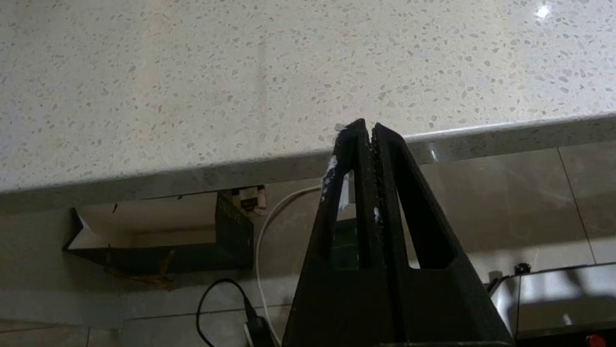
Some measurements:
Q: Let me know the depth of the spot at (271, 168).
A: 256mm.
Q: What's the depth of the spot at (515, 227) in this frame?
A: 1040mm.
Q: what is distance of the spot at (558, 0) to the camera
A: 251mm.
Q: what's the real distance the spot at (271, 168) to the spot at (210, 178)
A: 39mm.
